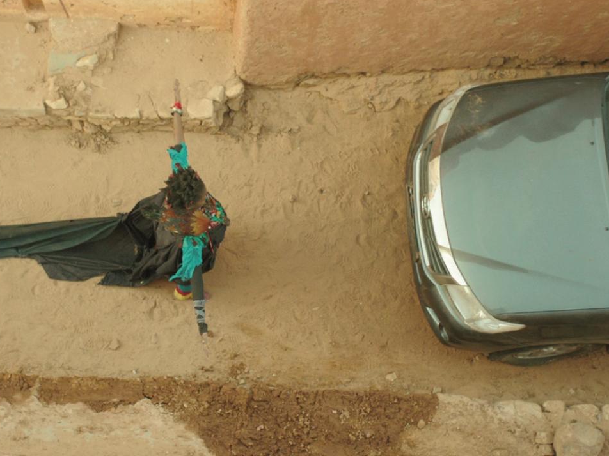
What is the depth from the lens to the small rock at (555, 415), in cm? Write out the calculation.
Opposite edges: (553, 400), (553, 427)
Real size across the line of sight ≈ 19.3 cm
Size in pixels = 427 − 400 = 27 px
Focal length ≈ 600 px
Depth = focal length × real size / size in pixels = 600 × 19.3 / 27 = 428.9 cm
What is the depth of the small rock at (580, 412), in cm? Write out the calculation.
Opposite edges: (565, 411), (600, 415)
Real size across the line of sight ≈ 25.1 cm
Size in pixels = √((600 − 565)² + (415 − 411)²) = 35 px
Depth = focal length × real size / size in pixels = 600 × 25.1 / 35 = 430.3 cm
